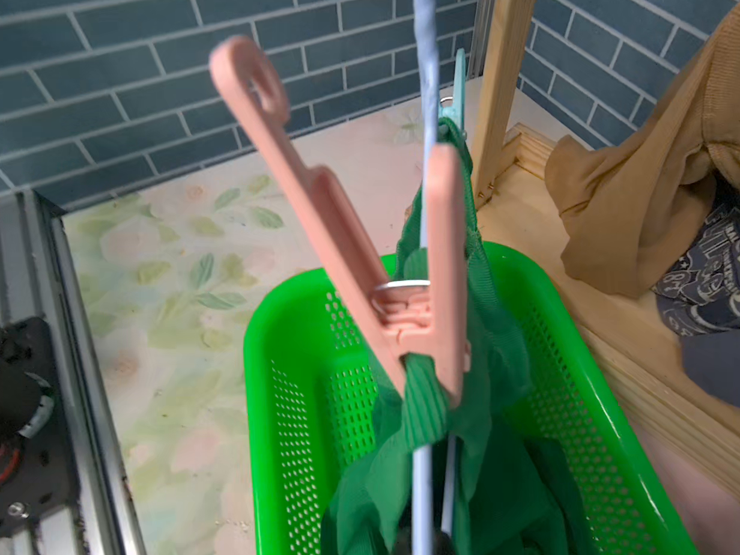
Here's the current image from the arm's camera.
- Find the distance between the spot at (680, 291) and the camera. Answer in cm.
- 38.6 cm
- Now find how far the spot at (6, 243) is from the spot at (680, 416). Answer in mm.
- 752 mm
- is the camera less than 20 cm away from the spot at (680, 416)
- no
